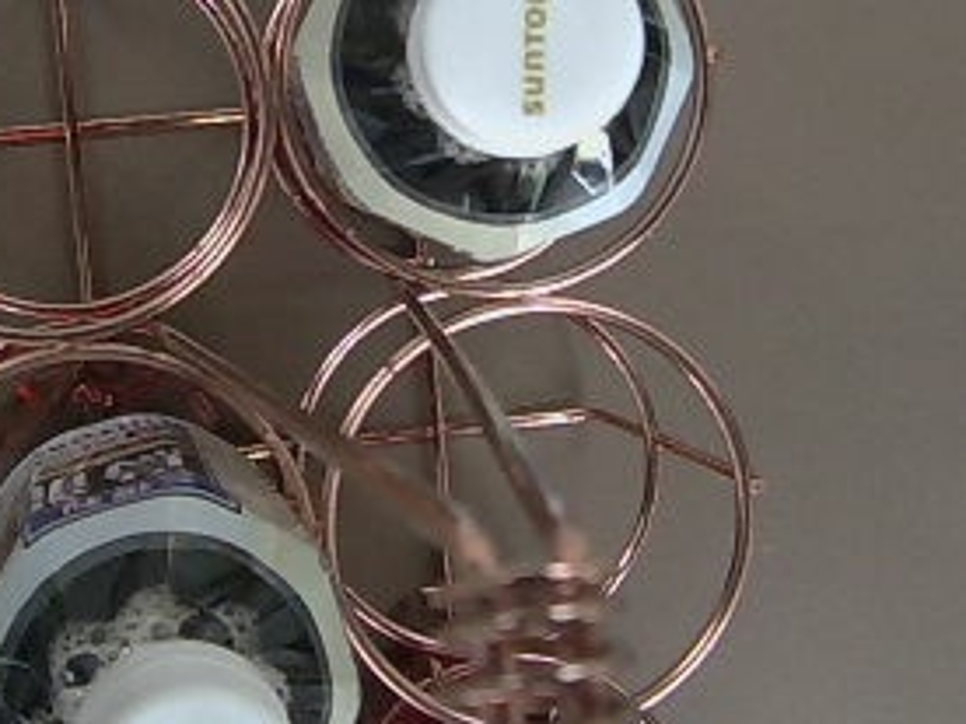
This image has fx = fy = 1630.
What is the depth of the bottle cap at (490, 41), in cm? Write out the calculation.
Actual size: about 3.1 cm
Opposite edges: (407, 41), (642, 41)
Size in pixels = 642 - 407 = 235 px
Distance from the camera = focal length * actual size / size in pixels = 1630 * 3.1 / 235 = 21.5 cm
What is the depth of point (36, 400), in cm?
38.2
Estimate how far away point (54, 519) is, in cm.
24.9
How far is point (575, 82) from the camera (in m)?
0.215
